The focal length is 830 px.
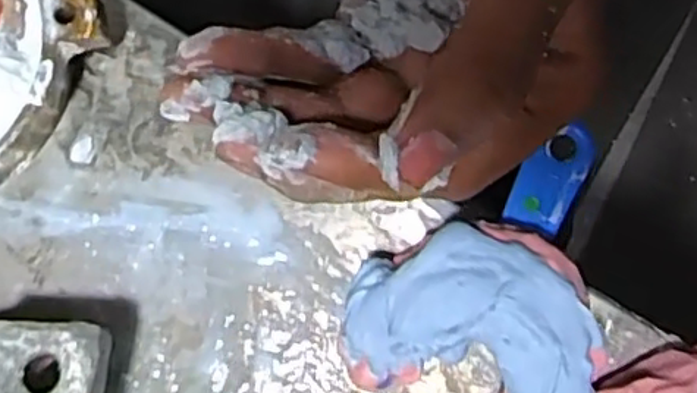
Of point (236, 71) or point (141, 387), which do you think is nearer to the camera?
point (236, 71)

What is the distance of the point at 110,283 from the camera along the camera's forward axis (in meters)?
0.284

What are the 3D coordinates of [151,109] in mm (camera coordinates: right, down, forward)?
(-69, -31, 292)

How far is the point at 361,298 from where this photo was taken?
258mm

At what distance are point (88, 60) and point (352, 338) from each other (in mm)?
135

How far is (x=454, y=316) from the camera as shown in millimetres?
244

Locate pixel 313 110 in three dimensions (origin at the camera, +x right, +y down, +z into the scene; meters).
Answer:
(-0.010, -0.025, 0.235)

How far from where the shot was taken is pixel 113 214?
288 mm

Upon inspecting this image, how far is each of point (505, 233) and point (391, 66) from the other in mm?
63

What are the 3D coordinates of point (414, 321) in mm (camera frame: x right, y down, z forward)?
(20, 36, 245)

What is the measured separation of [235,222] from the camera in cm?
28.6

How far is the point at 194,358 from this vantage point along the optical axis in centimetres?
28.1

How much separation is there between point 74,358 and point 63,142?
0.270 feet

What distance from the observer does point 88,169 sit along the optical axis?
0.951 feet

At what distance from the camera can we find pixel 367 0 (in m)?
0.248

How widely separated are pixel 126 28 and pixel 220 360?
0.120 metres

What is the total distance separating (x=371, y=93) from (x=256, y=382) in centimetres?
10.5

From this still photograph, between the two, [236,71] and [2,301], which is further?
[2,301]

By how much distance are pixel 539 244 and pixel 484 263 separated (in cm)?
1.9

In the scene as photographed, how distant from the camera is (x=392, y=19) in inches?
9.38
